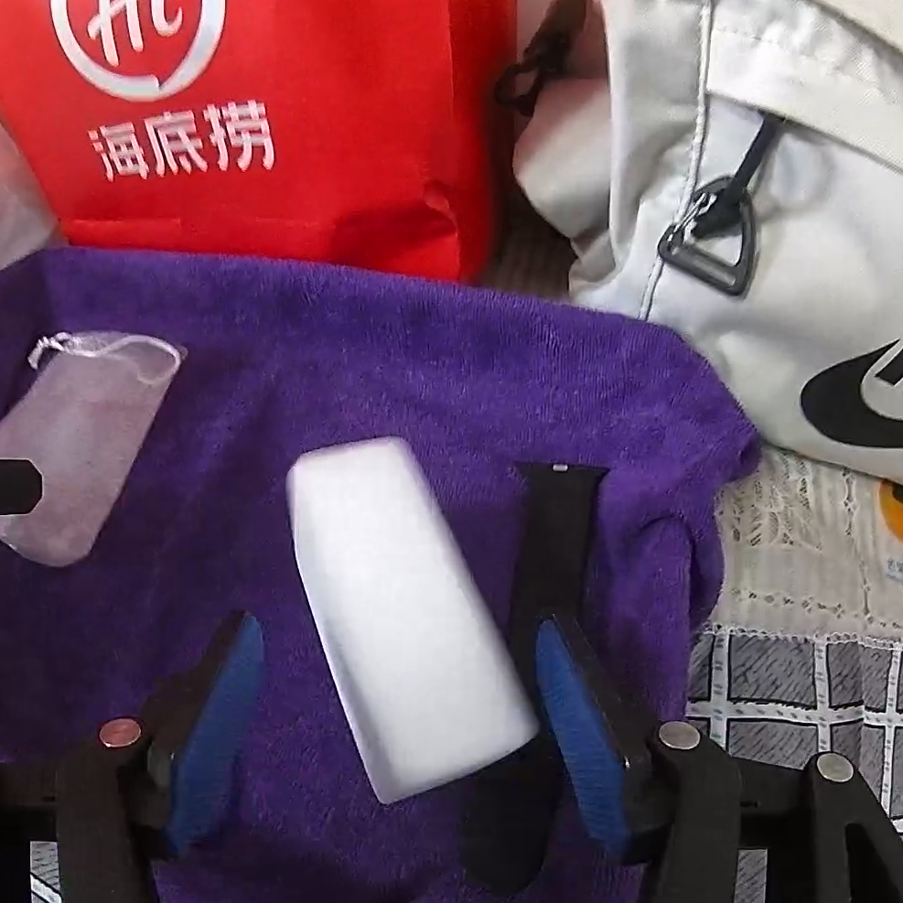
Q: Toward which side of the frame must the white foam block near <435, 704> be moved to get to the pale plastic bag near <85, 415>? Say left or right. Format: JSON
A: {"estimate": "left"}
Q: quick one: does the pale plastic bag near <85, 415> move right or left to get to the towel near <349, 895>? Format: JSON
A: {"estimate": "right"}
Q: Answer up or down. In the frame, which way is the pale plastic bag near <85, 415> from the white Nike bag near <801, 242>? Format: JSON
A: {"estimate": "down"}
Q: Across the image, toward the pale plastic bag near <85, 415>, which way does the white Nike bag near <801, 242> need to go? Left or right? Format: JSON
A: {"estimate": "left"}
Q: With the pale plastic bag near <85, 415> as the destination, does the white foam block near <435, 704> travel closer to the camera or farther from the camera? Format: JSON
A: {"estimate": "farther"}
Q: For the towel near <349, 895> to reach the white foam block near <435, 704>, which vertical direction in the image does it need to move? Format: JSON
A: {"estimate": "up"}
